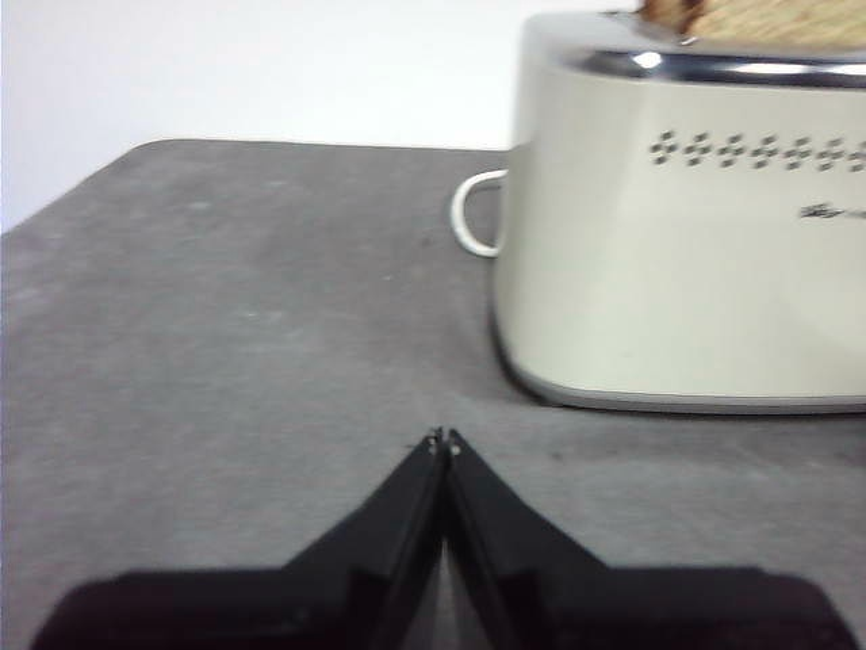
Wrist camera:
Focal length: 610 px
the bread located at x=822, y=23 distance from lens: 0.264 m
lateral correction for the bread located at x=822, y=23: 0.163 m to the right
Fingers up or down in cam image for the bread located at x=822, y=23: up
